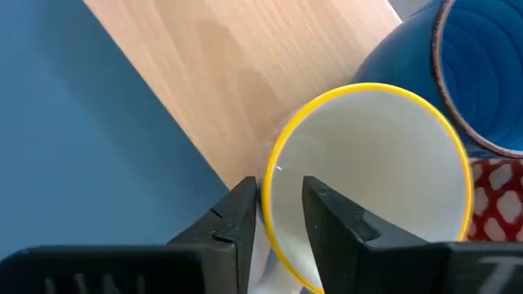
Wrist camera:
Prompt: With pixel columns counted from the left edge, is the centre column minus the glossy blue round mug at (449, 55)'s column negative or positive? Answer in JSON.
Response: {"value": "negative"}

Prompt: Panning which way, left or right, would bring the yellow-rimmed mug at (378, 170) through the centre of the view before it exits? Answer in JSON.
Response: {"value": "right"}

